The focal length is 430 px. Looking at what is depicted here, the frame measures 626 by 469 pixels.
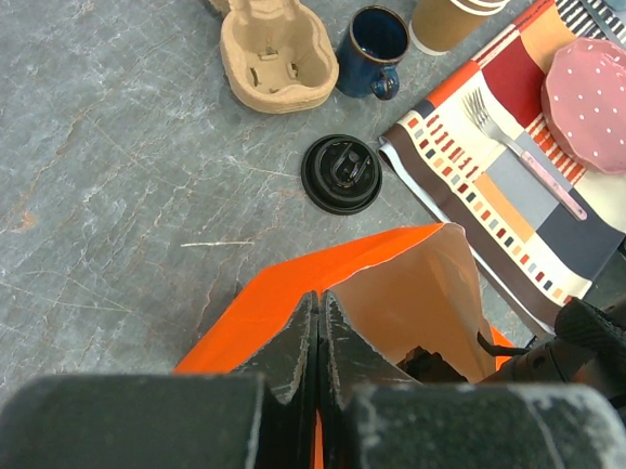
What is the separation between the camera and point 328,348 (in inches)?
3.64

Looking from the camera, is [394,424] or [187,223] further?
[187,223]

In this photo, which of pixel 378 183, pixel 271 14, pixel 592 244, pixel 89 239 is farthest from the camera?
pixel 592 244

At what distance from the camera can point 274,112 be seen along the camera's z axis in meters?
0.415

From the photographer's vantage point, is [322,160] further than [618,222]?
No

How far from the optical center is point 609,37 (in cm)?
60.9

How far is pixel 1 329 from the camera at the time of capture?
35.9 cm

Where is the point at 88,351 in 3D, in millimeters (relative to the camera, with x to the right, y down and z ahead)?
(-196, 102, 370)

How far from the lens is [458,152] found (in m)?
0.503

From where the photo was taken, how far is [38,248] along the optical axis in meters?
0.379

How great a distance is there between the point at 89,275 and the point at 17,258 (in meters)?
0.060

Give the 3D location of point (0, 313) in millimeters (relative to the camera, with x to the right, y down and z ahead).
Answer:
(-265, 67, 361)

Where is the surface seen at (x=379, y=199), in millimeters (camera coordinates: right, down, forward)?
(73, -38, 468)

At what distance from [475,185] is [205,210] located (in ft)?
1.020

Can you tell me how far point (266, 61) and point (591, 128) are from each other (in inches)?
17.02

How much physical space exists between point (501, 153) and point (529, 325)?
0.687 ft

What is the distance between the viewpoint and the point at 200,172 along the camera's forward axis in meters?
0.428

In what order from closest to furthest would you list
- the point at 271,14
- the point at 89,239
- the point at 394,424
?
the point at 394,424, the point at 89,239, the point at 271,14

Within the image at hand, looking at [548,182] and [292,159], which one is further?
[548,182]

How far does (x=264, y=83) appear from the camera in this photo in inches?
17.42

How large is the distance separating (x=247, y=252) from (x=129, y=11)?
280 mm

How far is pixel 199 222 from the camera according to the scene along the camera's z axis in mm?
417

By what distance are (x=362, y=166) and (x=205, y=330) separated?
23.0 cm
